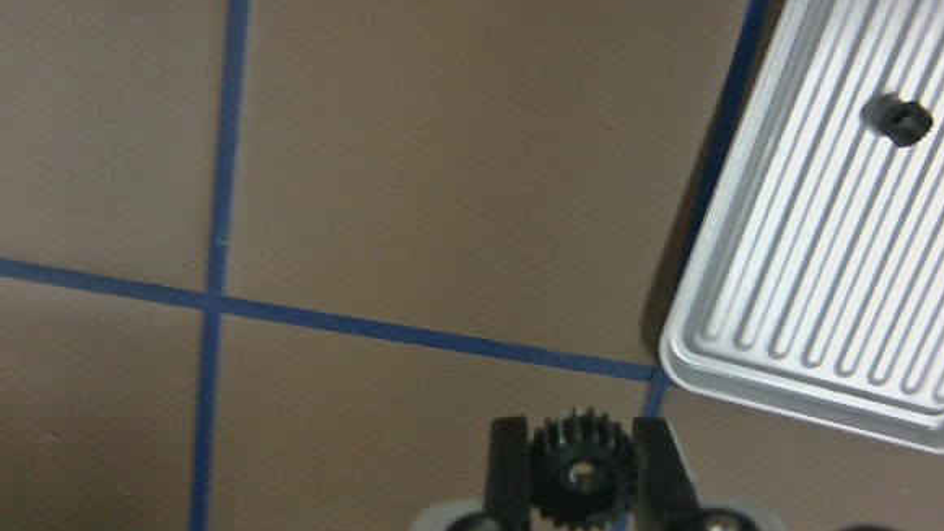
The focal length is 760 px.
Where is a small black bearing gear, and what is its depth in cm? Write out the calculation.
Position in the image: (583, 468)
Opposite edges: (582, 412), (582, 530)
Apparent size = 530 − 412 = 118 px
Real size ≈ 2.2 cm
Depth = focal length × real size / apparent size = 760 × 2.2 / 118 = 14.2 cm
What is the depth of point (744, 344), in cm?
40.9
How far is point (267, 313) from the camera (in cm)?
39.8
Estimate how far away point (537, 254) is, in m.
0.393
